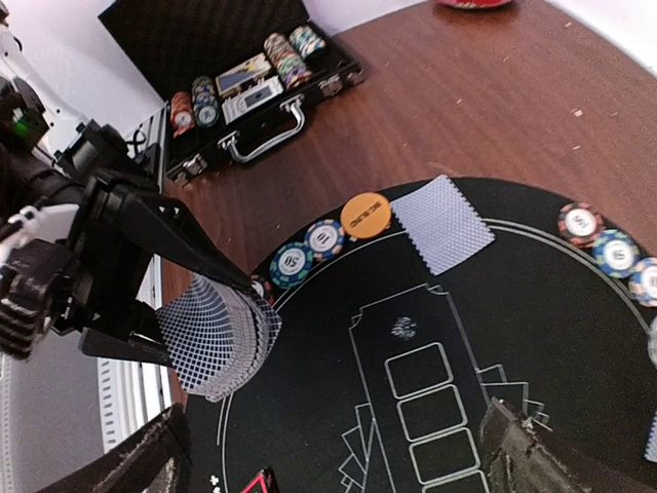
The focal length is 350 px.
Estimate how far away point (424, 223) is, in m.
0.304
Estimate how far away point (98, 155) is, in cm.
36.6
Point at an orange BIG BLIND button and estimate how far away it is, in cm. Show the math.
Pixel: (365, 216)
Edge pixels: (341, 215), (391, 215)
Size in pixels = 391 − 341 = 50 px
Actual size ≈ 4.8 cm
Distance = focal length × actual size ÷ size in pixels = 350 × 4.8 ÷ 50 = 33.6 cm
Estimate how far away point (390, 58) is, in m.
0.440
